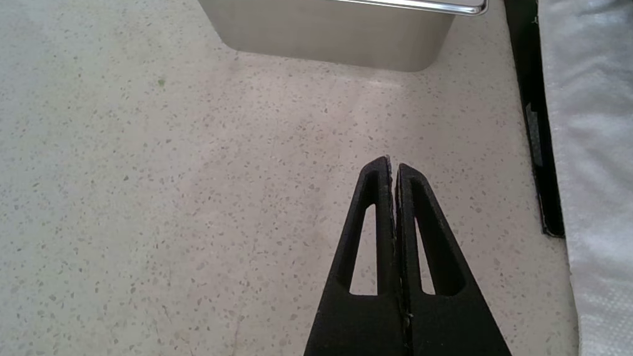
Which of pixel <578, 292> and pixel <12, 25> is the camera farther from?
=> pixel <12, 25>
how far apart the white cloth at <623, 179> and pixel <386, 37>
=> 0.194m
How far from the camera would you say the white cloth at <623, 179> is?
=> 0.265m
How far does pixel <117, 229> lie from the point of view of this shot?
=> 0.298m
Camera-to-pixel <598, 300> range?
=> 0.242m
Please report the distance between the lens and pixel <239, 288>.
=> 0.271m
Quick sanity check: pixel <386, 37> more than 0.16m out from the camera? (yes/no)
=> yes
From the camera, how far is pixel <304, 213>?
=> 0.288m
